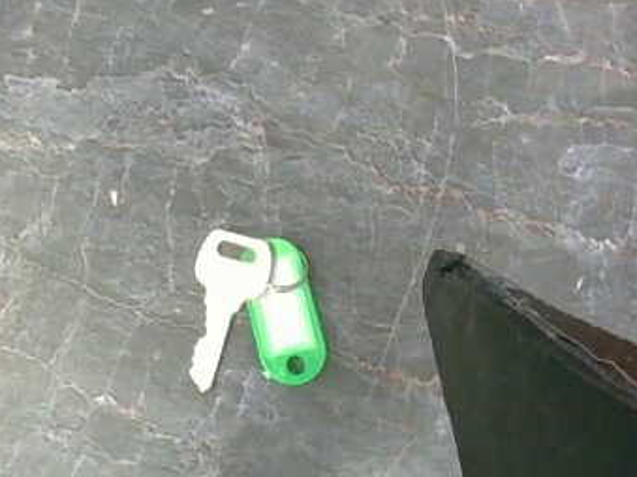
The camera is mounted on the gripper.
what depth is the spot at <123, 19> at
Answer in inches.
11.1 in

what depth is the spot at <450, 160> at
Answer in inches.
11.2 in

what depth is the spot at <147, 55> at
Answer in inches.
11.1 in

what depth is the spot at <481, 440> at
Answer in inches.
5.0 in

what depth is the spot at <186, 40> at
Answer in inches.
11.2 in

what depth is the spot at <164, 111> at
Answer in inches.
11.0 in

